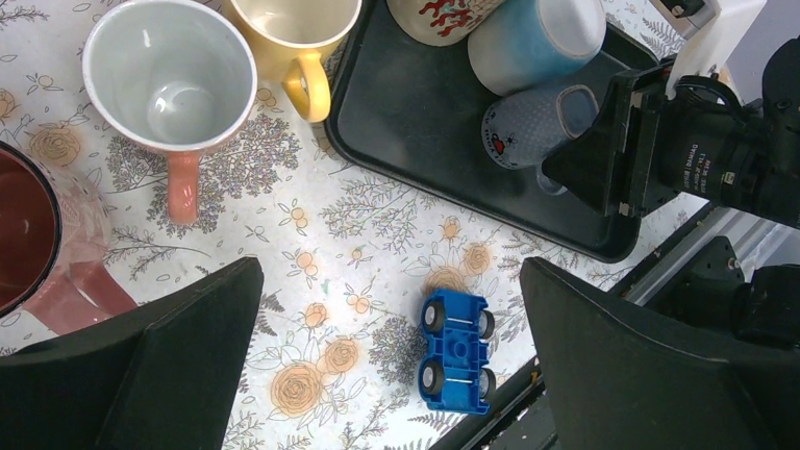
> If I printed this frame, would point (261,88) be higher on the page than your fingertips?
yep
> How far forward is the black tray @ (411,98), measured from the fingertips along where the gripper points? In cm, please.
24.4 centimetres
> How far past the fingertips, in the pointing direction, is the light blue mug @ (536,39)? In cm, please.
24.0 centimetres
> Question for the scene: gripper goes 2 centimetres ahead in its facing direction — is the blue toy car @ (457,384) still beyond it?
yep
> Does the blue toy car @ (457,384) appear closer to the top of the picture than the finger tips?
nope
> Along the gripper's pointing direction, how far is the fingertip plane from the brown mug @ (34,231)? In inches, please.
3.4 inches
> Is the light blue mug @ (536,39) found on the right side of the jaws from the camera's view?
yep
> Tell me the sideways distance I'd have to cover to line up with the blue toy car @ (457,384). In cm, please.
right by 4.9 centimetres
